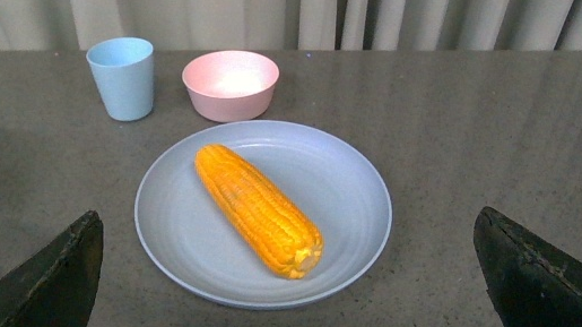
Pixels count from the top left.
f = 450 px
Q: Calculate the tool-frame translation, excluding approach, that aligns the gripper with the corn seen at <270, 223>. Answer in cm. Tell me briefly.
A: Shift 0.7 cm right and 17.7 cm down.
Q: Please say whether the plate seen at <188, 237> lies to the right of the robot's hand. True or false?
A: False
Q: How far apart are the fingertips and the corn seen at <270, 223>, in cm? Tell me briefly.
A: The fingertips are 26.0 cm from the corn seen at <270, 223>.
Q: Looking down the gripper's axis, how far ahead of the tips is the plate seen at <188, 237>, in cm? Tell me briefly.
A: 21.4 cm from the fingertips.
